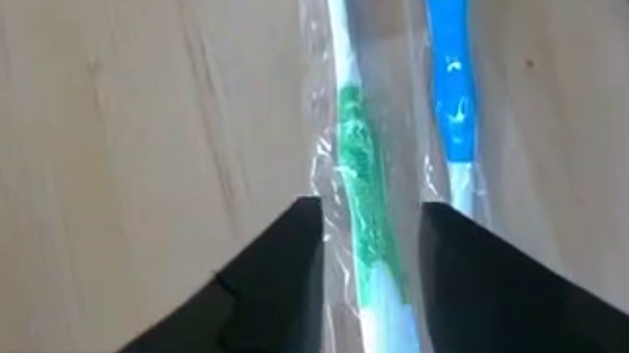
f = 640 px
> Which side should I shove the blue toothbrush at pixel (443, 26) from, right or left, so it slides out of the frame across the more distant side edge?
right
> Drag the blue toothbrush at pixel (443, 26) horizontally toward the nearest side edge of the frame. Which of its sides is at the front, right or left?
right
